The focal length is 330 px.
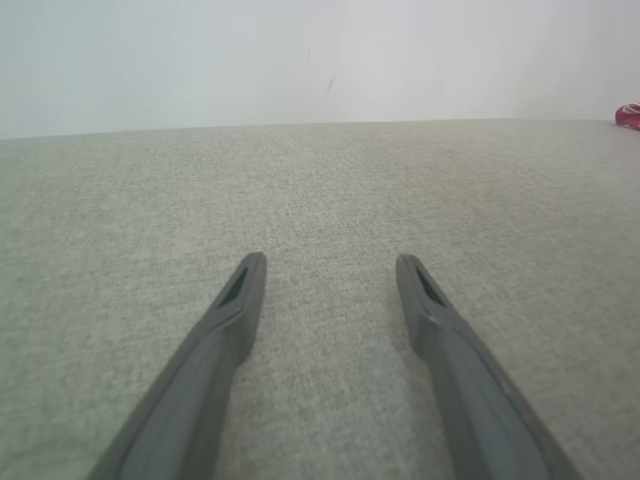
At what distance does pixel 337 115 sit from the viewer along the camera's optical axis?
1.577ft

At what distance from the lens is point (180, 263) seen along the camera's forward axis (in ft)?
0.353

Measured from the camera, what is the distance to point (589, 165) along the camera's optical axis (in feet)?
0.756

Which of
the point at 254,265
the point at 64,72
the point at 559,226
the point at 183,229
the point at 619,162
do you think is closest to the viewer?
the point at 254,265

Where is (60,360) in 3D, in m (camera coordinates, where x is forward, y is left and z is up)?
(0.078, 0.066, -0.031)

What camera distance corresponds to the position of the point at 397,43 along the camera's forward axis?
45.4cm

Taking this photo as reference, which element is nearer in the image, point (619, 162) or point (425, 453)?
point (425, 453)

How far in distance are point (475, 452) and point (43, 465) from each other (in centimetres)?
8.6

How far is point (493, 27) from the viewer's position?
0.484 meters

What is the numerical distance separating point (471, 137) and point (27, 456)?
308 mm

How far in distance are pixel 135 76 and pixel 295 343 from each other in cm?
41.9

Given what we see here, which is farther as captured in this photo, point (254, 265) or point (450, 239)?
point (450, 239)

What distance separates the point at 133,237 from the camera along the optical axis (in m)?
0.117

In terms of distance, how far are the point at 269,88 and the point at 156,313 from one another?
1.334 feet

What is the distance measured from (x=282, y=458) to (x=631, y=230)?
0.632ft

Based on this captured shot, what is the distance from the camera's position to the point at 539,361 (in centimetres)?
8.9

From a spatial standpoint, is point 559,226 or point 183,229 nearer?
point 183,229

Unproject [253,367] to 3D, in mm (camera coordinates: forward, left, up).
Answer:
(81, 17, -33)

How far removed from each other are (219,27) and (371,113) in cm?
23.5

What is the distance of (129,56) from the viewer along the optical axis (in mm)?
363

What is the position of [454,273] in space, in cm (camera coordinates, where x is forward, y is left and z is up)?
(11.4, -4.8, -1.2)

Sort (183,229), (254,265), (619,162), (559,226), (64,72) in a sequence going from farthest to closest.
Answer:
(64,72), (619,162), (559,226), (183,229), (254,265)

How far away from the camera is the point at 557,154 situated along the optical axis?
0.245 metres
